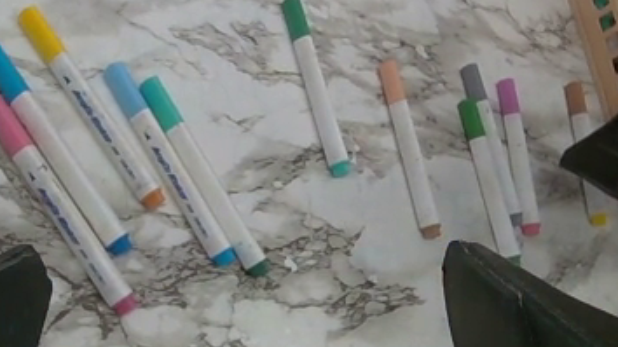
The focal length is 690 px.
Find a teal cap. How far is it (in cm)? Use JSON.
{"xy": [152, 89], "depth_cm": 37.2}
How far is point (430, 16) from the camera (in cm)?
51.7
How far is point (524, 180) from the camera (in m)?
0.48
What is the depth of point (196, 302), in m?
0.35
